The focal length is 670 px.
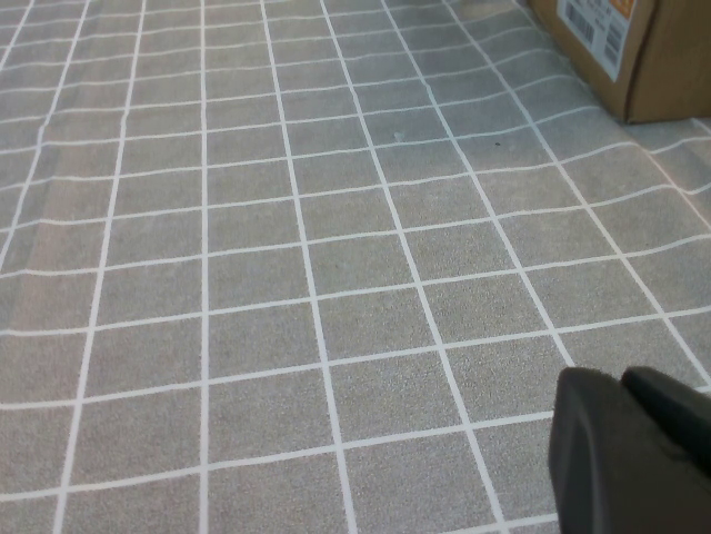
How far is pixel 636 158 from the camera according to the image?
36.3 centimetres

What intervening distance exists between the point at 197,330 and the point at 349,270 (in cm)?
7.4

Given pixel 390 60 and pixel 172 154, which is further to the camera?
pixel 390 60

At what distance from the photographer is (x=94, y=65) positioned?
0.478 m

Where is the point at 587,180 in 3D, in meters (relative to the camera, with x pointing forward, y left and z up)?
(0.354, -0.123, 0.053)

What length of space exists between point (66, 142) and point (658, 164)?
33.5 cm

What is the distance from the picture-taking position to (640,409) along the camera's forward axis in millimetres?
95

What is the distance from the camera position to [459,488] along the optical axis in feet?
0.755

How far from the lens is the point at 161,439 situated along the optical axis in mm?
249

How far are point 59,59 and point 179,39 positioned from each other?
0.086 metres

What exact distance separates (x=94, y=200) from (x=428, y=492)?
237 millimetres

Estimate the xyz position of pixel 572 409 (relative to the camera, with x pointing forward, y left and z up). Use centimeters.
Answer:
(9.7, -3.2, -1.8)

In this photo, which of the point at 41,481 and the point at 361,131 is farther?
the point at 361,131

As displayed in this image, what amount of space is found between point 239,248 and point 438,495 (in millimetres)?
157

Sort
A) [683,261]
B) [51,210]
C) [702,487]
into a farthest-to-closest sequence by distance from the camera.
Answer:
1. [51,210]
2. [683,261]
3. [702,487]

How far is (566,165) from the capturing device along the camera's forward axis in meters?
0.365

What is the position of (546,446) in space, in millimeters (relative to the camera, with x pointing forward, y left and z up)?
(241, -69, -58)

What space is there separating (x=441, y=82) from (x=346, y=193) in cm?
13.2

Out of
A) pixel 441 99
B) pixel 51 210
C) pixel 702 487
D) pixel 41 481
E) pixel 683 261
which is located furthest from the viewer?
pixel 441 99

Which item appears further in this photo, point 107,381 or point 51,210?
point 51,210

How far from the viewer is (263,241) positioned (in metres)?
0.330

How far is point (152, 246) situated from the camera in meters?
0.331

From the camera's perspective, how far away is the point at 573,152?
372mm
